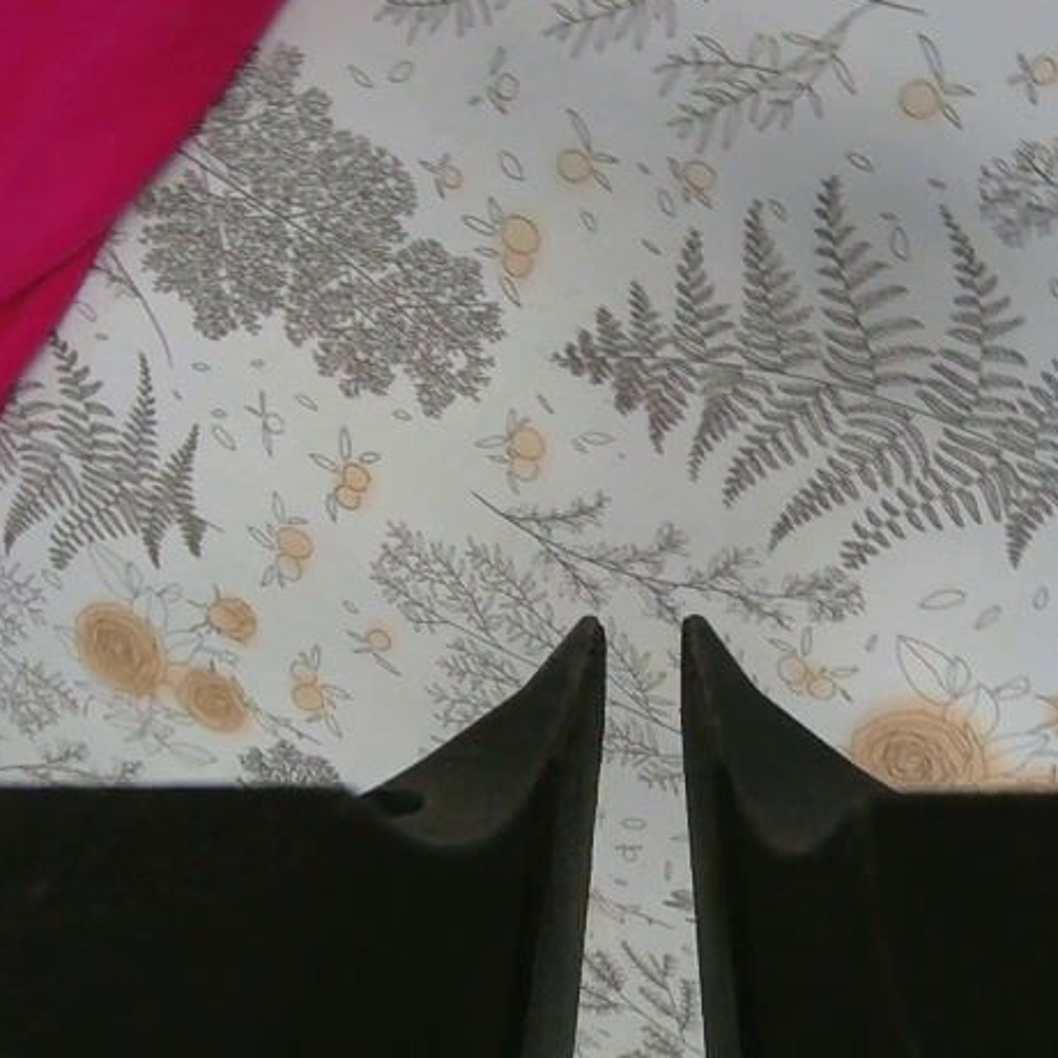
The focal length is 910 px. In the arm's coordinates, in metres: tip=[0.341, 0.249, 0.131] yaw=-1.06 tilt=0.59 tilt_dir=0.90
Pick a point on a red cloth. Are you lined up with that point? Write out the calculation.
Red cloth: at (67, 70)
Spot straight below the gripper: (746, 454)
Offset right in the picture ≈ -0.197 m
Offset up in the picture ≈ 0.104 m
Picture right, in the arm's axes = (cos(yaw), sin(yaw)) = (cos(-1.06), sin(-1.06)) = (0.489, -0.872)
Picture up, in the arm's axes = (-sin(yaw), cos(yaw)) = (0.872, 0.489)
Move = offset right × picture right + offset up × picture up = -0.197 × (0.489, -0.872) + 0.104 × (0.872, 0.489) = (-0.006, 0.223) m
New position = tip + move = (0.341, 0.249) + (-0.006, 0.223) = (0.335, 0.472) m
Distance to move = √((-0.006)² + 0.223²) = 0.223 m
Lined up (within 0.02 m)? 0.223 ≥ 0.02, so no
